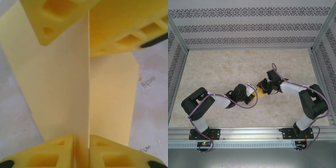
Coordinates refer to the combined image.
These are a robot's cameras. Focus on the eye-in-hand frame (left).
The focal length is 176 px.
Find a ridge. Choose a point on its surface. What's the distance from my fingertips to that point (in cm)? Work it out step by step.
Where the fingertips would meet: at (81, 143), depth ≈ 9.4 cm
Ridge: at (55, 82), depth ≈ 12.5 cm
Forward = object depth - fingertip depth = 12.5 - 9.4 = 3.1 cm
Right of the fingertips ≈ -1.8 cm
Down from the fingertips ≈ -3.2 cm
Distance = sqrt(forward^2 + right^2 + down^2) = sqrt(3.1^2 + (-1.8)^2 + (-3.2)^2) = 4.8 cm
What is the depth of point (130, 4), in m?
0.06
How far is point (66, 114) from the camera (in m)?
0.12
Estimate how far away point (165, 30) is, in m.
0.07
